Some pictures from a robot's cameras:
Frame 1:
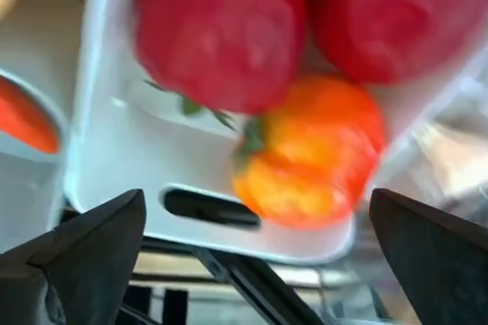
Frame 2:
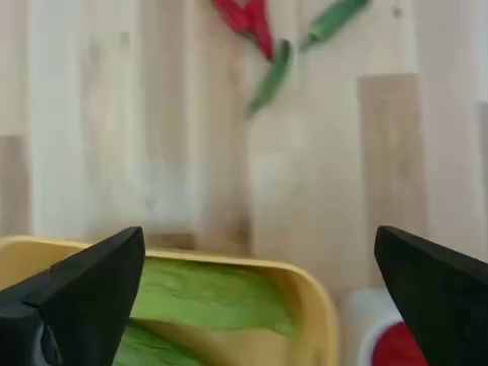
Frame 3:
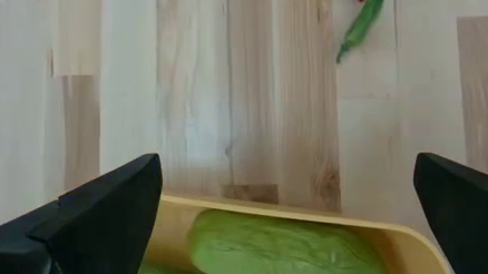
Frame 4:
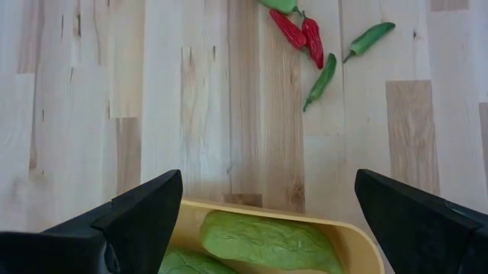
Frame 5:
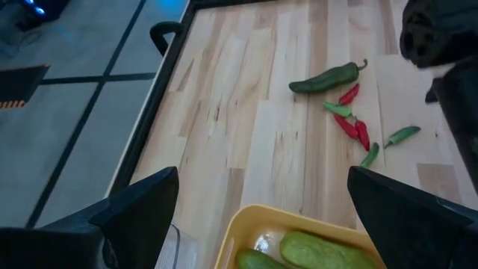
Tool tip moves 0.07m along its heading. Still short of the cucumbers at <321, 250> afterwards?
Yes.
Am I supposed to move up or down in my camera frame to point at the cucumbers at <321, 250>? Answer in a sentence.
In the wrist camera image, pointing straight at the cucumbers at <321, 250> requires the gripper to move down.
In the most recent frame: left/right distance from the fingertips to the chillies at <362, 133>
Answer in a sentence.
Taken left-right from the claw, the chillies at <362, 133> are located 0.188m to the right.
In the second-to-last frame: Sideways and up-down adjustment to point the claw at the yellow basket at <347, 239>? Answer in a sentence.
In the plane normal to the approach direction, the tool must move to align with the yellow basket at <347, 239> by 0.075m to the right and 0.095m down.
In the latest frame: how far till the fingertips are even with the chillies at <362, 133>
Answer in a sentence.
The approach depth from the fingertips to the chillies at <362, 133> is about 0.279m.
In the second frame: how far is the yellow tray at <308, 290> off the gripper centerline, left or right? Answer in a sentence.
To be in line with the yellow tray at <308, 290>, the fingertips should slide 0.036m to the right.
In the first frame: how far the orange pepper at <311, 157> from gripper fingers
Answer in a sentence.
The distance separating the orange pepper at <311, 157> from the fingertips is 0.043m.
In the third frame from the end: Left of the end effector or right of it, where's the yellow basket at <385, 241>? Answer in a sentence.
To line up with the yellow basket at <385, 241>, the gripper must shift right.
